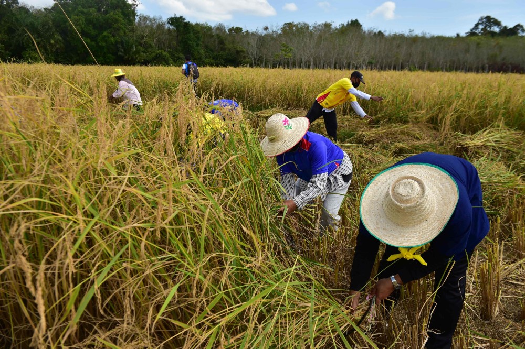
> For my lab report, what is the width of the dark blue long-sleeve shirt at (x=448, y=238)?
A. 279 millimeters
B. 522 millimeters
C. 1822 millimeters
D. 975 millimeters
B
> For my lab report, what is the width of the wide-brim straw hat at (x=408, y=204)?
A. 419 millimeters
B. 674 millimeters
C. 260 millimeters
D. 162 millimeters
A
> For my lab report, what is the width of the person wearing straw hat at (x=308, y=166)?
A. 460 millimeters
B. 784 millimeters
A
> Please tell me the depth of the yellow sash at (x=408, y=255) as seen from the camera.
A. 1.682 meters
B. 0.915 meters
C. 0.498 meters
A
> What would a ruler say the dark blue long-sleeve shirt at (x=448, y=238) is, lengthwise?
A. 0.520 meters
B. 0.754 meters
B
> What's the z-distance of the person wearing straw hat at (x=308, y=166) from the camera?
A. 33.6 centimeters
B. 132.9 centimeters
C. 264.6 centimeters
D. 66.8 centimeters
C
